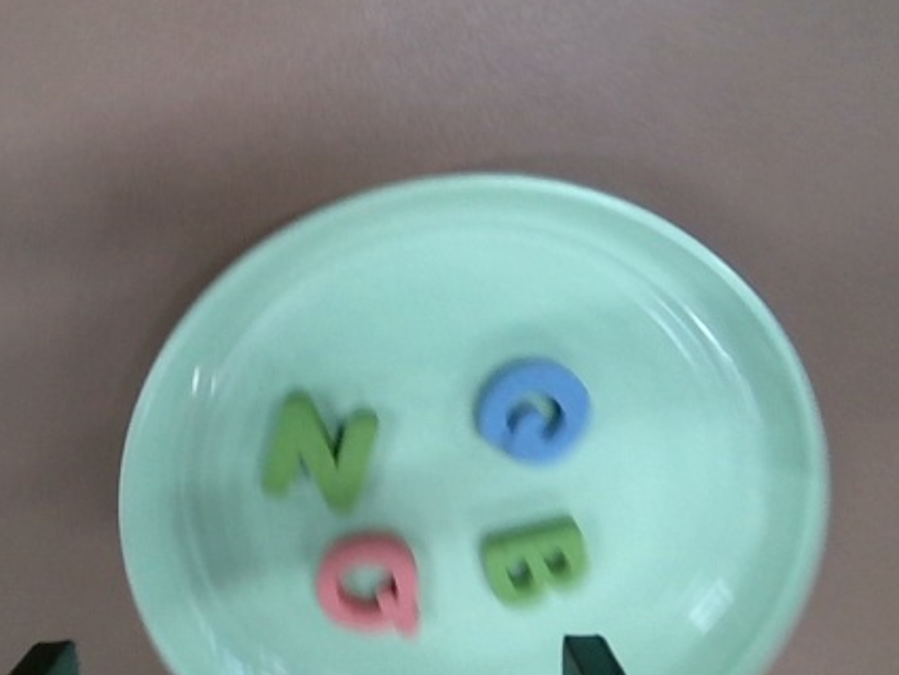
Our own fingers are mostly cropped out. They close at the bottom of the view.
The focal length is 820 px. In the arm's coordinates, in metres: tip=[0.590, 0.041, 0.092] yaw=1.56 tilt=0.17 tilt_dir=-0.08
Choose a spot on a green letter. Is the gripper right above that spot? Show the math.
Green letter: pixel (335, 464)
Going straight down, the gripper lands at: (339, 472)
Gap right in the image: about -0.001 m
Gap up in the image: about 0.002 m
Image right, in the arm's axes = (cos(yaw), sin(yaw)) = (cos(1.56), sin(1.56)) = (0.011, 1.000)
Image up, in the arm's axes = (-sin(yaw), cos(yaw)) = (-1.000, 0.011)
Move = gap right * image right + gap up * image up = -0.001 * (0.011, 1.000) + 0.002 * (-1.000, 0.011) = (-0.002, -0.001) m
Target = tip + move = (0.590, 0.041) + (-0.002, -0.001) = (0.588, 0.040) m
Distance to move = sqrt((-0.002)^2 + (-0.001)^2) = 0.002 m
Lined up (within 0.02 m)? 0.002 < 0.02, so yes
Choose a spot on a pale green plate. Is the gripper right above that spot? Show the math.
Pale green plate: pixel (381, 305)
Going straight down, the gripper lands at: (339, 472)
Gap right in the image: about 0.013 m
Gap up in the image: about 0.050 m
Image right, in the arm's axes = (cos(yaw), sin(yaw)) = (cos(1.56), sin(1.56)) = (0.011, 1.000)
Image up, in the arm's axes = (-sin(yaw), cos(yaw)) = (-1.000, 0.011)
Move = gap right * image right + gap up * image up = 0.013 * (0.011, 1.000) + 0.050 * (-1.000, 0.011) = (-0.050, 0.014) m
Target = tip + move = (0.590, 0.041) + (-0.050, 0.014) = (0.540, 0.055) m
Distance to move = sqrt((-0.050)^2 + 0.014^2) = 0.052 m
Lined up (within 0.02 m)? 0.052 >= 0.02, so no
